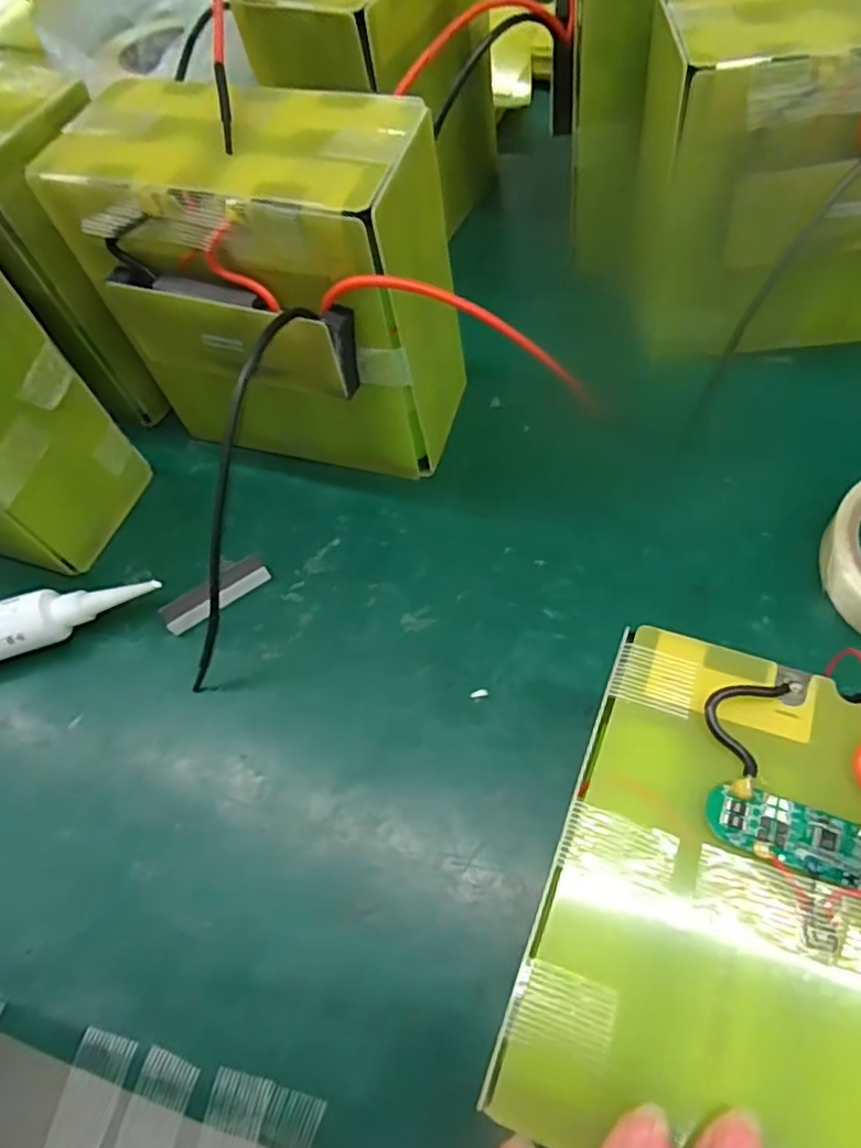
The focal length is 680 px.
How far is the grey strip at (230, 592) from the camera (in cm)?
32.5
